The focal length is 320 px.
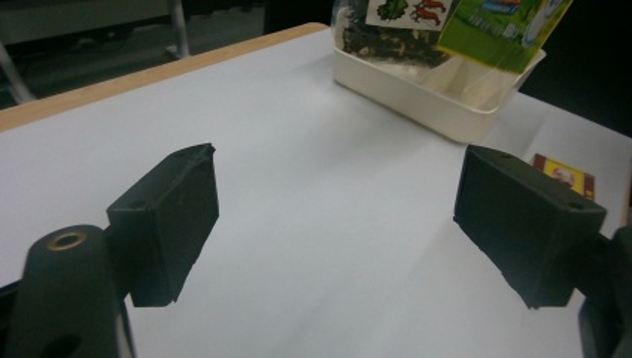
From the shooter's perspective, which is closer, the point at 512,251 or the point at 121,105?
the point at 512,251

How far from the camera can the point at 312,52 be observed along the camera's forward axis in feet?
1.746

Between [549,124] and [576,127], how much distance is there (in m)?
0.042

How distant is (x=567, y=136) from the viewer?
43.7cm

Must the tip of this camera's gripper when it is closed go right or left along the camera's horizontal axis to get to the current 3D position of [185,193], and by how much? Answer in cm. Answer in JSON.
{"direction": "left", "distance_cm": 3.8}

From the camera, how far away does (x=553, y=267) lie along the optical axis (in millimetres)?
75

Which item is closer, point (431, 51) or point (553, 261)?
point (553, 261)

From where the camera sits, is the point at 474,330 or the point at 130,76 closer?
the point at 474,330

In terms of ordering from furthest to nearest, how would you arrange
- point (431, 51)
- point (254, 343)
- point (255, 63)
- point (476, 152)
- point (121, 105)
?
point (255, 63) → point (431, 51) → point (121, 105) → point (254, 343) → point (476, 152)

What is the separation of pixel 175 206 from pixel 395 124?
0.363 metres

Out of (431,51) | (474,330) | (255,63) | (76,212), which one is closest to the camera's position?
(474,330)

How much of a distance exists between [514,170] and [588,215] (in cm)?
2.0

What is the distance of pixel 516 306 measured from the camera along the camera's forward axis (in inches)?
9.61

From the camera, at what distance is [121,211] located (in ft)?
0.225

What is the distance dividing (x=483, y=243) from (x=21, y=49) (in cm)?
225.2

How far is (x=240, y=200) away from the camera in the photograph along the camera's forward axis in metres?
0.286

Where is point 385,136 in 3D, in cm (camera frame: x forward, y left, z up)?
(38.4, -8.2, 5.1)

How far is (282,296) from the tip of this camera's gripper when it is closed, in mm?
150

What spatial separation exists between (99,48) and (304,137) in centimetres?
201.9

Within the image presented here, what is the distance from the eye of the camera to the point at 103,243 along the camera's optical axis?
2.58 inches

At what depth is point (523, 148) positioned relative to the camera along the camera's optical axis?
0.403m

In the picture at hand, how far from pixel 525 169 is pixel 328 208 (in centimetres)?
21.1

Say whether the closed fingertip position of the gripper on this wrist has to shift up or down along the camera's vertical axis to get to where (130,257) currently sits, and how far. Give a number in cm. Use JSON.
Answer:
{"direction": "down", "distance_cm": 2.2}

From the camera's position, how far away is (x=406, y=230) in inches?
11.19

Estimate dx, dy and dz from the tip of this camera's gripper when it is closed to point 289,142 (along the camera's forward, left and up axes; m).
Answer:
(0.246, 0.033, 0.036)

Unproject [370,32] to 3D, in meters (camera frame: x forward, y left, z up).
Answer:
(0.411, -0.069, 0.187)

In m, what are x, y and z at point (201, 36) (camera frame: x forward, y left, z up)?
(2.111, 0.747, 0.936)
